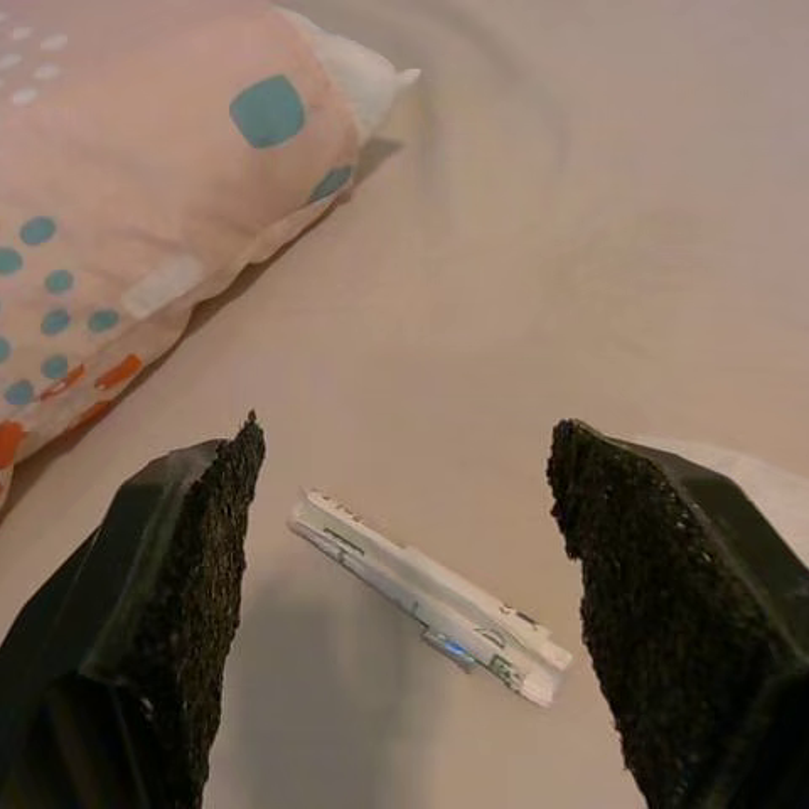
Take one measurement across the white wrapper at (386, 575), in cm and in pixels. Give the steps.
True size ≈ 14.6 cm
Edge pixels: (289, 518), (562, 680)
Size in the image = sqrt((562 - 289)^2 + (680 - 518)^2) = 317 px
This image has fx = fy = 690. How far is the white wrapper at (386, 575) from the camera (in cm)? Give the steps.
Distance = focal length * true size / size in the image = 690 * 14.6 / 317 = 31.8 cm
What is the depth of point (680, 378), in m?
0.340
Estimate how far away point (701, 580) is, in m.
0.068
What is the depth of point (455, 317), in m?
0.393
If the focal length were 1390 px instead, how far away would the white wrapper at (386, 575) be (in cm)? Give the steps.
Distance = focal length * true size / size in the image = 1390 * 14.6 / 317 = 64.0 cm
